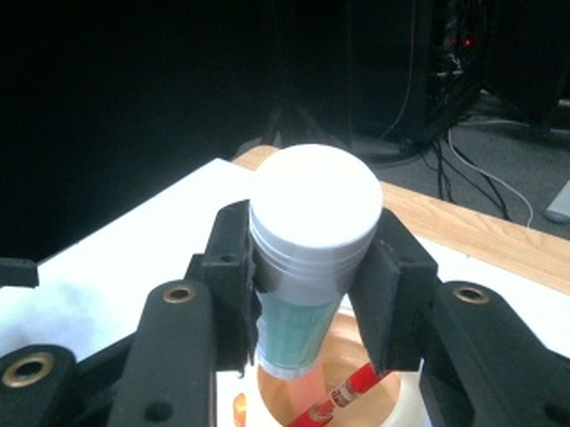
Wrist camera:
Operator: distance from camera to the red pen seen at [339, 394] (centimeters)? Tell me briefly.
Robot: Roughly 22.7 centimetres from the viewpoint.
Operator: Estimate the distance that separates point [551, 177] and point [542, 29]. Give it in centimeters. Tell me briefly.
Robot: Somewhere around 55.0 centimetres.
Operator: For this image, determine the depth of point [170, 32]. Give it in centimeters. Tell me briefly.
Robot: Somewhere near 108.6 centimetres.
Operator: What's the distance to the white cap seen at [314, 241] from the camera position (centimeters)? Tell me briefly.
Robot: 7.6 centimetres from the camera.
Operator: does point [139, 136] exceed 50 centimetres in distance from the camera
(yes/no)
Robot: yes
Operator: Which object has the greater depth, point [551, 177] or point [107, 27]? Tell me briefly.
Robot: I think point [551, 177].
Operator: need distance the white cap seen at [314, 241] to point [398, 143]
Give it in centimeters. Tell me briefly.
Robot: I'd say 171.4 centimetres.
